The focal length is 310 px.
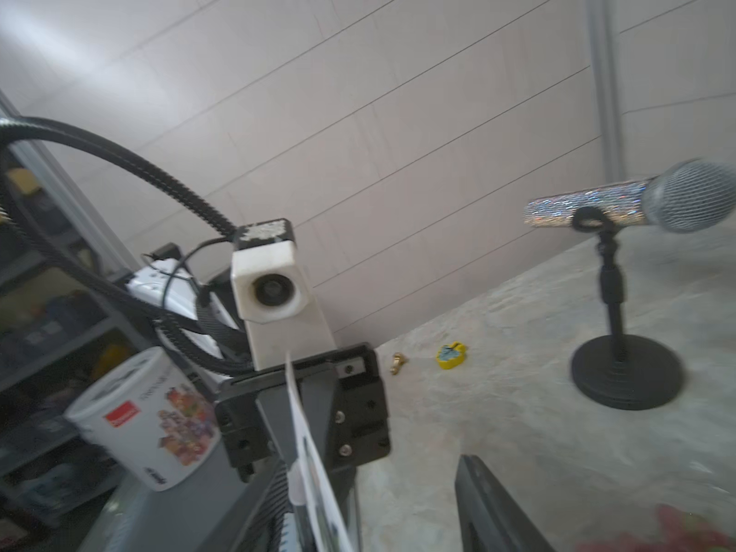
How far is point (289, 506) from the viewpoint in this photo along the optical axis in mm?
140

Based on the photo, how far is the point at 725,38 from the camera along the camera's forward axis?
1.482ft

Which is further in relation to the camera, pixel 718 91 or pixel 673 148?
pixel 673 148

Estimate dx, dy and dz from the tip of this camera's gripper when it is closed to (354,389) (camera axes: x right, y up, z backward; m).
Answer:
(-0.010, -0.012, -0.102)

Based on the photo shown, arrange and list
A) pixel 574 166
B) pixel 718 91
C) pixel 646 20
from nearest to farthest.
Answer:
pixel 718 91 < pixel 646 20 < pixel 574 166

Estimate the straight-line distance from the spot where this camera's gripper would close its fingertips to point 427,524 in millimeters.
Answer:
348

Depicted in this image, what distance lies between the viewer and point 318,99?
0.612 meters

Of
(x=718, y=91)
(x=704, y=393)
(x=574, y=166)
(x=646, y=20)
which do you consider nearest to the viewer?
(x=704, y=393)

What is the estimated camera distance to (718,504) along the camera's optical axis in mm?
259

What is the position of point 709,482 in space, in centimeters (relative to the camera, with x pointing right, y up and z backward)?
(31.6, -17.7, -27.3)

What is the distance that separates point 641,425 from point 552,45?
626mm

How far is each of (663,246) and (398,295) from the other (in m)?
0.505

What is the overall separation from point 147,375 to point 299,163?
488 millimetres

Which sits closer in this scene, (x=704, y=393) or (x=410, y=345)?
(x=704, y=393)

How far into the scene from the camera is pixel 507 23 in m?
0.591

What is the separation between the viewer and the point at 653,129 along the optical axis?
585 millimetres

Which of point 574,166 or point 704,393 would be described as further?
point 574,166

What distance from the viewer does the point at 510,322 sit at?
1.861 feet

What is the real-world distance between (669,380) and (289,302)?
1.469 ft

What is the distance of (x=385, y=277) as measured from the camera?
0.734 meters

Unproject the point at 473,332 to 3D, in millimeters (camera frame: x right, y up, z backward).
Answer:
(206, -105, -598)

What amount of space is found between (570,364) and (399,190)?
0.437 metres

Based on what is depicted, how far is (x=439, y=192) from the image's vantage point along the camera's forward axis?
68.2cm

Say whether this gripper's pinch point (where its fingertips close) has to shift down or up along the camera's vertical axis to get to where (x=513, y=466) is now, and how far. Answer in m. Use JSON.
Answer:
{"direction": "down", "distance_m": 0.160}

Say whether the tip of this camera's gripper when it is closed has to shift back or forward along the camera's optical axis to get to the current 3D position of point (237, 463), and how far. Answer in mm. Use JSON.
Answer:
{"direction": "forward", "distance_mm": 93}

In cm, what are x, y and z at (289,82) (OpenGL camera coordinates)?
(-14.7, 33.7, -60.0)

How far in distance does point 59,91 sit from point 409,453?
82.5 centimetres
